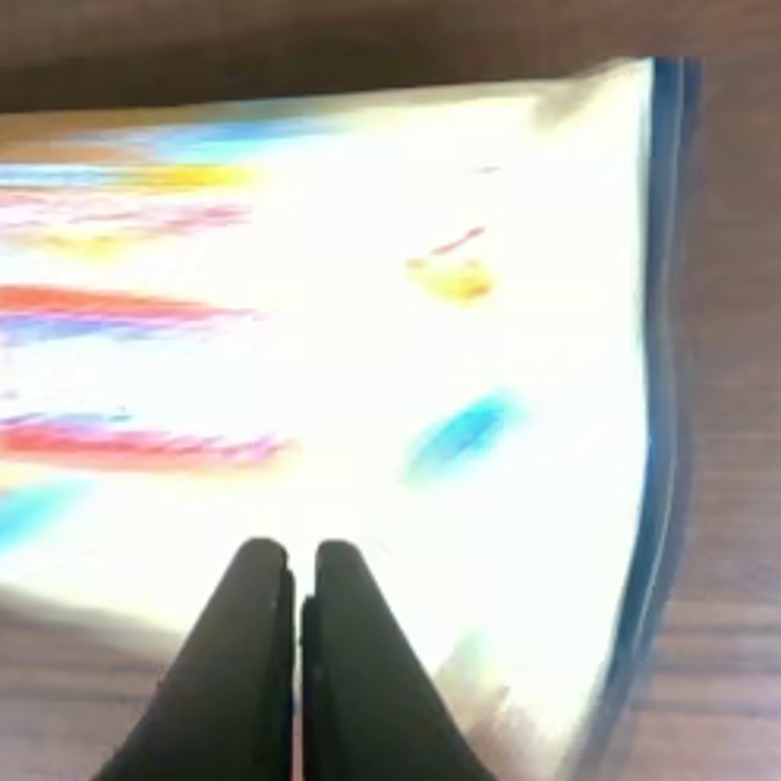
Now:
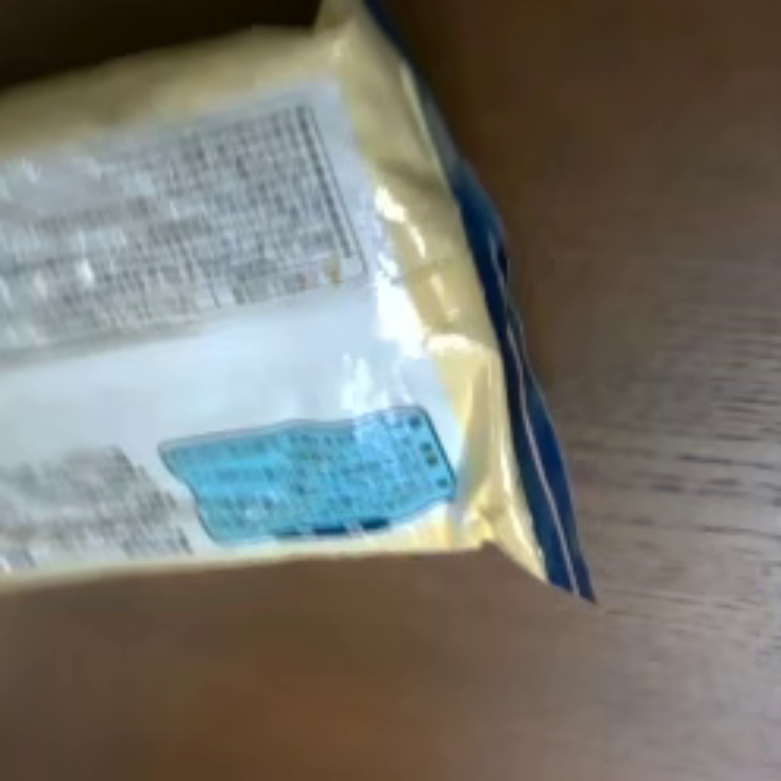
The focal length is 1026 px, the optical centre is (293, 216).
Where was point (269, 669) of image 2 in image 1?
out of view
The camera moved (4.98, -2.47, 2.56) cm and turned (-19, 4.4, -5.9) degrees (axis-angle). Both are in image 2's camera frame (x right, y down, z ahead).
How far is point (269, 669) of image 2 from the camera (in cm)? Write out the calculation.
Match in image 1: out of view, so can't triangulate
Estimated depth: about 28.0 cm
